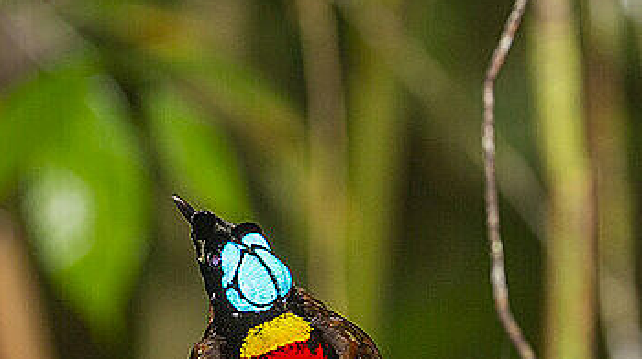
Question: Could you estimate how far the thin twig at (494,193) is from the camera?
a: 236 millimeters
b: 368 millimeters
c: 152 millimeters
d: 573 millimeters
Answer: d: 573 millimeters

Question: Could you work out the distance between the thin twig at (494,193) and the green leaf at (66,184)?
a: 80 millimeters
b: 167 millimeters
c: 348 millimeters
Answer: c: 348 millimeters

